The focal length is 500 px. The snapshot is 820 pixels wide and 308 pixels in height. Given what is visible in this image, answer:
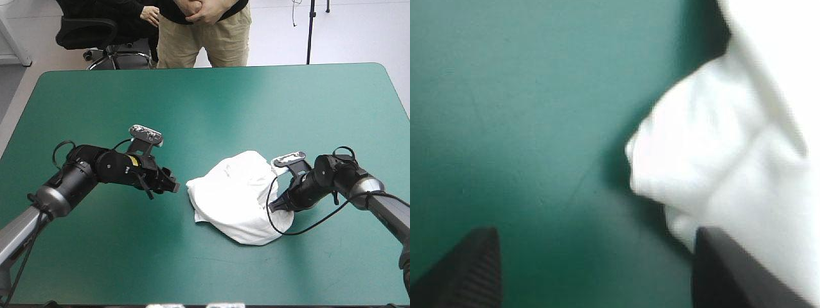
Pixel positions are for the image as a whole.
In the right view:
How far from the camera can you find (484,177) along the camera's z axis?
180 millimetres

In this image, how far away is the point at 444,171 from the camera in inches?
6.95

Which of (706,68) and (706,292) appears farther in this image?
(706,68)

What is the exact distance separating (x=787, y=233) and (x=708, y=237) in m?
0.062

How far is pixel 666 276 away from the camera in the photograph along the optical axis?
0.633 ft

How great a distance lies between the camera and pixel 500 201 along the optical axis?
181 millimetres

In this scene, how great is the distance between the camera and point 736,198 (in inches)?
6.59

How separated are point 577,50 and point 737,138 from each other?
0.222 feet

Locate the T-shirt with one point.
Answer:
[783,116]

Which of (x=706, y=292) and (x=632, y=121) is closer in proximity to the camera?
(x=706, y=292)

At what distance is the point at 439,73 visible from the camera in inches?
7.02

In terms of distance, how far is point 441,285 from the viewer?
0.089m

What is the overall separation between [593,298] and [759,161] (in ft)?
0.254

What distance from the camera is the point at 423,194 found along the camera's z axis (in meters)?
0.175

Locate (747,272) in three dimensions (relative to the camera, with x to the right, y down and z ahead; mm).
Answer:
(25, 22, 95)

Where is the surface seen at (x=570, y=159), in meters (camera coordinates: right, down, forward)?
(-0.017, 0.002, 0.187)

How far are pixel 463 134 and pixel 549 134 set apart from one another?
31 mm
